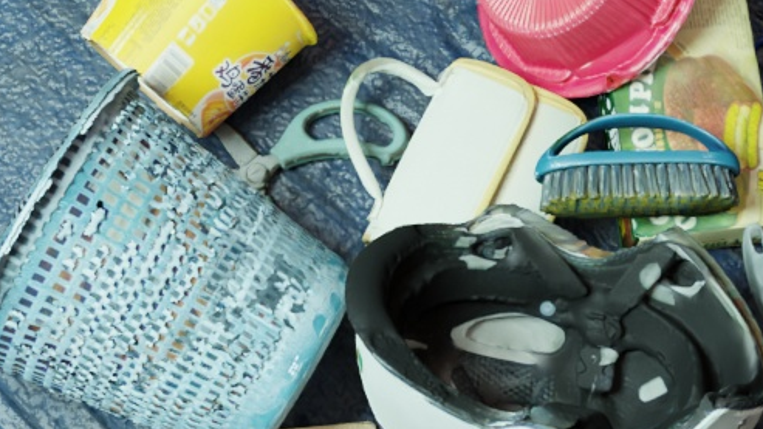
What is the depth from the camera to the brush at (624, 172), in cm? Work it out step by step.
Edge pixels: (536, 166), (739, 166)
Physical span across the view ~ 14.1 cm
Span in pixels = 739 - 536 = 203 px
Focal length ~ 1420 px
Distance = focal length * physical span / span in pixels = 1420 * 14.1 / 203 = 98.6 cm
